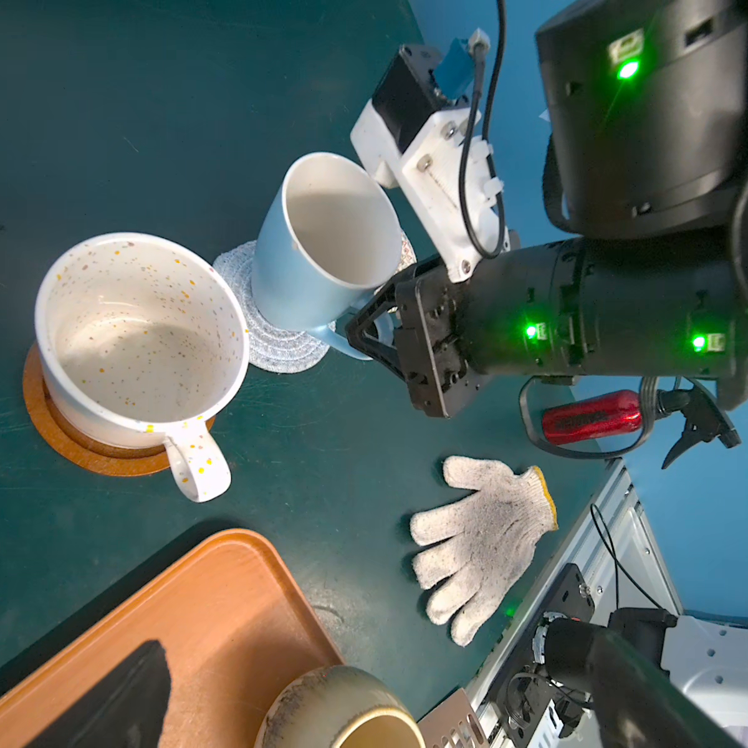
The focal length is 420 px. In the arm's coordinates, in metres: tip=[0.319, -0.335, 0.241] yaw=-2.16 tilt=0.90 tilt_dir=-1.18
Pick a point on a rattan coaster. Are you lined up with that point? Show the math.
Rattan coaster: pixel (109, 460)
Going straight down, the gripper lands at: (176, 568)
Gap right in the picture ≈ -0.044 m
Gap up in the picture ≈ 0.061 m
Picture right, in the arm's axes = (cos(yaw), sin(yaw)) = (cos(-2.16), sin(-2.16)) = (-0.556, -0.831)
Picture up, in the arm's axes = (-sin(yaw), cos(yaw)) = (0.831, -0.556)
Move = gap right × picture right + gap up × picture up = -0.044 × (-0.556, -0.831) + 0.061 × (0.831, -0.556) = (0.075, 0.003) m
New position = tip + move = (0.319, -0.335) + (0.075, 0.003) = (0.394, -0.332) m
Distance to move = √(0.075² + 0.003²) = 0.075 m
Lined up (within 0.02 m)? 0.075 ≥ 0.02, so no
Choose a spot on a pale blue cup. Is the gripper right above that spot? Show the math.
Pale blue cup: pixel (308, 287)
Going straight down, the gripper lands at: (176, 568)
Gap right in the picture ≈ 0.042 m
Gap up in the picture ≈ 0.155 m
Picture right, in the arm's axes = (cos(yaw), sin(yaw)) = (cos(-2.16), sin(-2.16)) = (-0.556, -0.831)
Picture up, in the arm's axes = (-sin(yaw), cos(yaw)) = (0.831, -0.556)
Move = gap right × picture right + gap up × picture up = 0.042 × (-0.556, -0.831) + 0.155 × (0.831, -0.556) = (0.105, -0.121) m
New position = tip + move = (0.319, -0.335) + (0.105, -0.121) = (0.424, -0.456) m
Distance to move = √(0.105² + (-0.121)²) = 0.160 m
Lined up (within 0.02 m)? 0.160 ≥ 0.02, so no
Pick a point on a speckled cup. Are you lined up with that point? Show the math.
Speckled cup: pixel (143, 331)
Going straight down, the gripper lands at: (176, 568)
Gap right in the picture ≈ -0.036 m
Gap up in the picture ≈ 0.138 m
Picture right, in the arm's axes = (cos(yaw), sin(yaw)) = (cos(-2.16), sin(-2.16)) = (-0.556, -0.831)
Picture up, in the arm's axes = (-sin(yaw), cos(yaw)) = (0.831, -0.556)
Move = gap right × picture right + gap up × picture up = -0.036 × (-0.556, -0.831) + 0.138 × (0.831, -0.556) = (0.135, -0.047) m
New position = tip + move = (0.319, -0.335) + (0.135, -0.047) = (0.454, -0.382) m
Distance to move = √(0.135² + (-0.047)²) = 0.143 m
Lined up (within 0.02 m)? 0.143 ≥ 0.02, so no
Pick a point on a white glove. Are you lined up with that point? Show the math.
White glove: pixel (487, 528)
Going straight down, the gripper lands at: (176, 568)
Gap right in the picture ≈ 0.303 m
Gap up in the picture ≈ 0.018 m
Picture right, in the arm's axes = (cos(yaw), sin(yaw)) = (cos(-2.16), sin(-2.16)) = (-0.556, -0.831)
Picture up, in the arm's axes = (-sin(yaw), cos(yaw)) = (0.831, -0.556)
Move = gap right × picture right + gap up × picture up = 0.303 × (-0.556, -0.831) + 0.018 × (0.831, -0.556) = (-0.154, -0.262) m
New position = tip + move = (0.319, -0.335) + (-0.154, -0.262) = (0.165, -0.597) m
Distance to move = √((-0.154)² + (-0.262)²) = 0.304 m
Lined up (within 0.02 m)? 0.304 ≥ 0.02, so no
